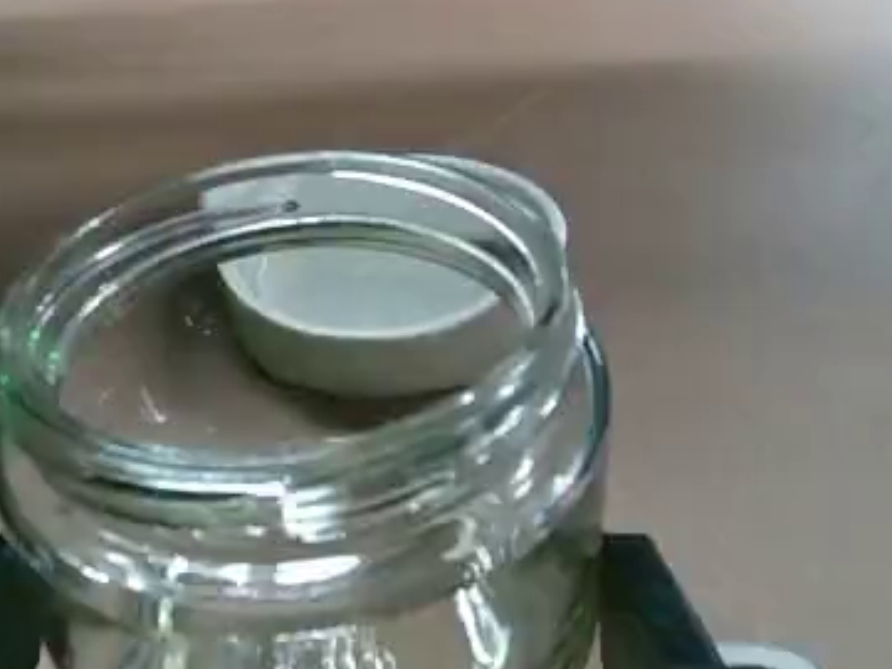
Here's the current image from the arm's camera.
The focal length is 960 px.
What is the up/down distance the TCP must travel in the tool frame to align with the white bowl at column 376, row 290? 3.4 centimetres up
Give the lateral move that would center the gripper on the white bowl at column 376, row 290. 0.8 centimetres to the right
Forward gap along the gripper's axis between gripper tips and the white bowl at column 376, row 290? 4.2 centimetres
